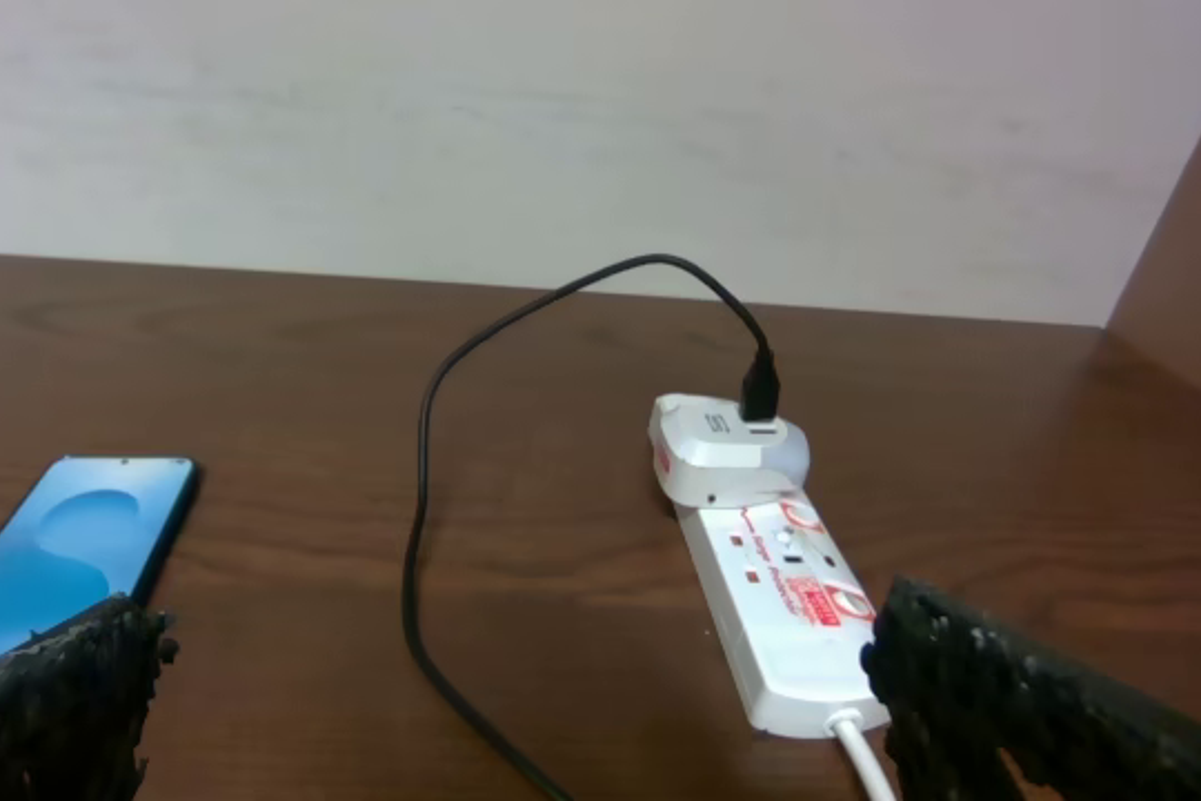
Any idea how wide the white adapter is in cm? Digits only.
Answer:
6.3
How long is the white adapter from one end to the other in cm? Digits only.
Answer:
15.3
